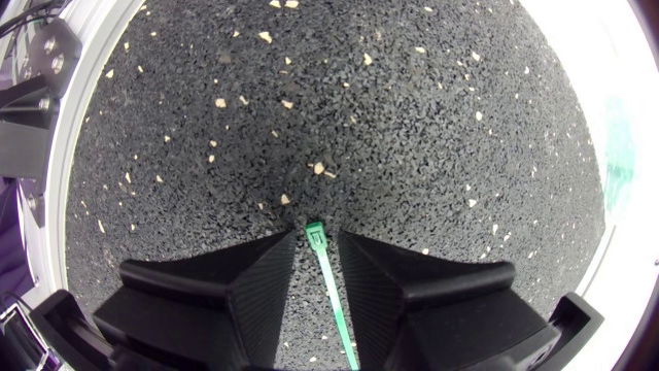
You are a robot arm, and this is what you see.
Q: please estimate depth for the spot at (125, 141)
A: 0.102m
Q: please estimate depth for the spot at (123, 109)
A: 0.099m
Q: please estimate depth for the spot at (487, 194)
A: 0.114m
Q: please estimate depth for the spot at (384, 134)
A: 0.107m
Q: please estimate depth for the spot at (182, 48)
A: 0.096m
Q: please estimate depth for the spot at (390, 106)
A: 0.105m
